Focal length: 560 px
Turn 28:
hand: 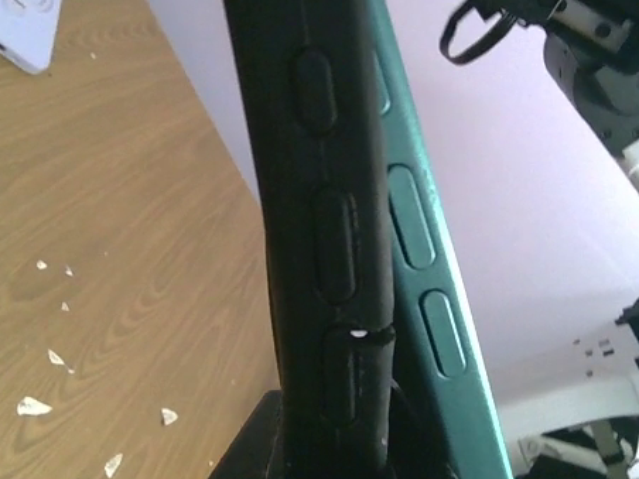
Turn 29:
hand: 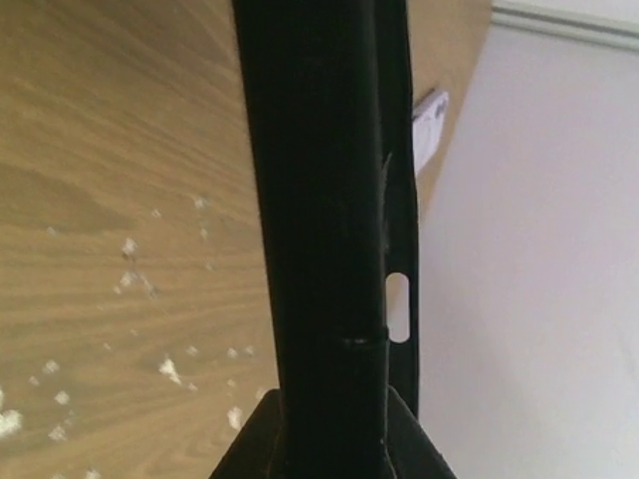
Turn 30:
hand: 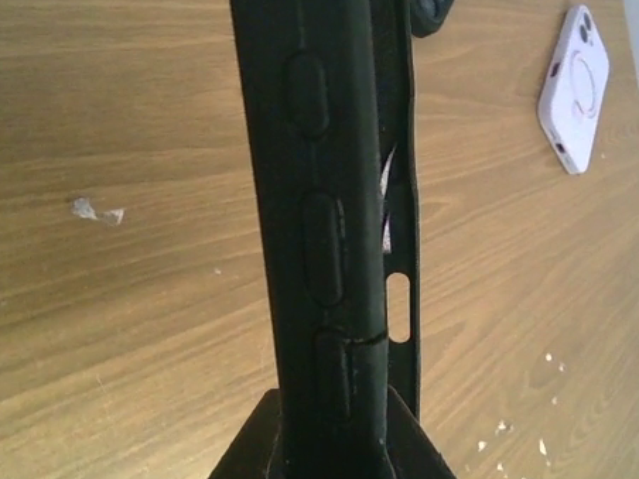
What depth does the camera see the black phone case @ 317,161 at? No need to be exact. 50mm
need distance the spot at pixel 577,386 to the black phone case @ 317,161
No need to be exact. 444mm
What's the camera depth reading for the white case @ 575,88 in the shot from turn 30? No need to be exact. 445mm
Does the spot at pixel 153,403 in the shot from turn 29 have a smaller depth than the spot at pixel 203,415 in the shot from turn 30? No
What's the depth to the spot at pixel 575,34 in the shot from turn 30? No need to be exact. 456mm
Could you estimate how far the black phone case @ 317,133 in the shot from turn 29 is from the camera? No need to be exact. 49mm
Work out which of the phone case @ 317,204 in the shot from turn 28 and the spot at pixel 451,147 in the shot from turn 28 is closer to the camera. The phone case @ 317,204 in the shot from turn 28
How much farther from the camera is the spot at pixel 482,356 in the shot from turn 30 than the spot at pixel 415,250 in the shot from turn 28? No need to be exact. 272mm
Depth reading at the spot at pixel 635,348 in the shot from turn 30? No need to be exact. 530mm
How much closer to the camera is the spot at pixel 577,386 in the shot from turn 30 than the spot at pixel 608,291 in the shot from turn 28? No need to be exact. 328mm
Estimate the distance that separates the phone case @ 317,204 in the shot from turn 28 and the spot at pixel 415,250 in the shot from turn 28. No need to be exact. 19mm
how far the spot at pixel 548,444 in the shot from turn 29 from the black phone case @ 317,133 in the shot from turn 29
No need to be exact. 818mm
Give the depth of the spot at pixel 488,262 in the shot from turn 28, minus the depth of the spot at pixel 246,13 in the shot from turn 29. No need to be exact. 720mm
